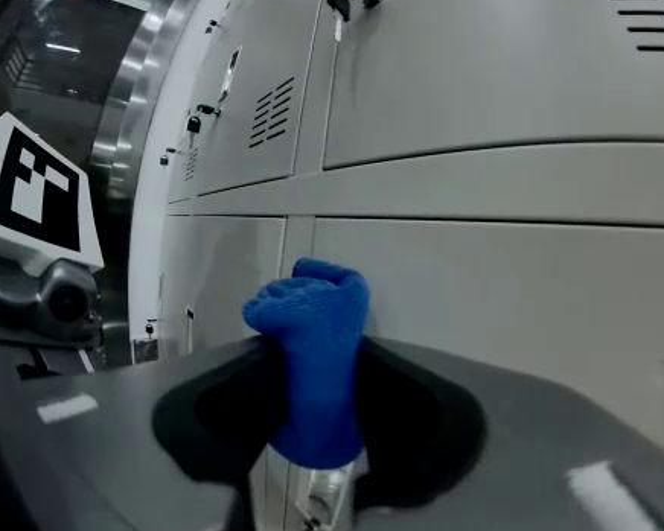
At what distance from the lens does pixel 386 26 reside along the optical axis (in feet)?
0.339

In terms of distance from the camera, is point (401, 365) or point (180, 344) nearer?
point (401, 365)

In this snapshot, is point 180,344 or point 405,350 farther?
point 180,344

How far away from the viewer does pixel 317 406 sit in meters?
0.098

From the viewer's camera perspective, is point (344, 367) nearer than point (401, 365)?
No

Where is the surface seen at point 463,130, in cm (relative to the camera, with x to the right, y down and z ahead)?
(6.1, -5.9, 8.6)

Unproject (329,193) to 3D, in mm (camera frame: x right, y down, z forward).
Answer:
(-1, -45, 140)

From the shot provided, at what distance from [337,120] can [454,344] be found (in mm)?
146

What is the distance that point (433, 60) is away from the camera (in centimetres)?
8.9

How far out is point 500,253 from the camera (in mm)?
81

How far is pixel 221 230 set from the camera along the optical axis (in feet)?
0.825

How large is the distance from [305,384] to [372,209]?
9.1 cm

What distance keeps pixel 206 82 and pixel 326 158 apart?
52.1 cm

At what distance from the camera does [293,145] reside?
0.165 m

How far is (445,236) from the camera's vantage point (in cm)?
9.6

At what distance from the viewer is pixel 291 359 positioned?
93 millimetres

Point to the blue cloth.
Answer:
(317, 352)

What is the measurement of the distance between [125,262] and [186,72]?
1.987 ft
